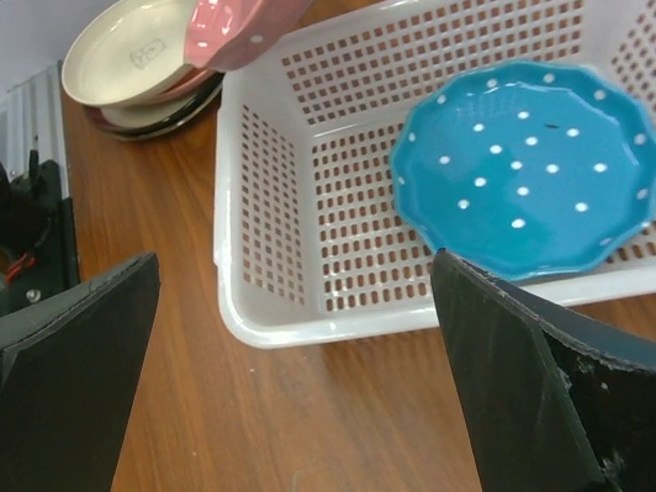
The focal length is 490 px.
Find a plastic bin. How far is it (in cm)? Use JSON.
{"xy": [319, 263], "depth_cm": 42.1}
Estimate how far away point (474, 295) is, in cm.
11.3
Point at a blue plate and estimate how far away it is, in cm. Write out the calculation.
Position in the image: (530, 165)
Edge pixels: (409, 118), (652, 217)
Span in the image = √((652 - 409)² + (217 - 118)²) = 262 px
Real span ≈ 19.3 cm
Distance = focal length · real span / span in the image = 490 · 19.3 / 262 = 36.1 cm
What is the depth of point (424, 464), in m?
0.328
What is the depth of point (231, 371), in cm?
40.7
